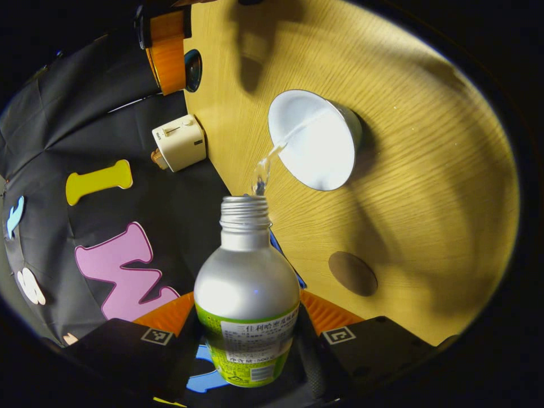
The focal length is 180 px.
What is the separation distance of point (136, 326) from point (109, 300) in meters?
0.499

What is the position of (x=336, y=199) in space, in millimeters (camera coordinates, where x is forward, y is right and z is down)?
(209, 79, -7)

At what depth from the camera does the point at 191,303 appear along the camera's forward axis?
9.7 centimetres

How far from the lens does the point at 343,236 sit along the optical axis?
0.228m

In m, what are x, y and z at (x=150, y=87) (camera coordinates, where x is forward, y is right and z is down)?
(0.439, -0.444, -0.523)

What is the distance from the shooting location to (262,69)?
0.165 m

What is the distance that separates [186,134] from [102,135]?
33.5cm

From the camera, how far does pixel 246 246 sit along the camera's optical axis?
0.091 meters

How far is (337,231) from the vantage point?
23.6 cm

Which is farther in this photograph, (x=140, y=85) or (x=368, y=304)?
(x=140, y=85)

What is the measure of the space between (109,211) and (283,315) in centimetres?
62.4

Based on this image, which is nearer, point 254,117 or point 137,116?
point 254,117

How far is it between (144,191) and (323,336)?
62.0 centimetres

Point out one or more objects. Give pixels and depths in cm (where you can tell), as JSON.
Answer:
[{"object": "white teacup", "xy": [313, 141]}, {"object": "round brown coaster", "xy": [352, 274], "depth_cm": 24.8}, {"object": "silver water bottle", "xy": [246, 289]}]

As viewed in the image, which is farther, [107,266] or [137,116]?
[137,116]

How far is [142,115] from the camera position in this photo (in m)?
0.450

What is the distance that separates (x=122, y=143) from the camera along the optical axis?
42.4cm

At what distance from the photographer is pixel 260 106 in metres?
0.221
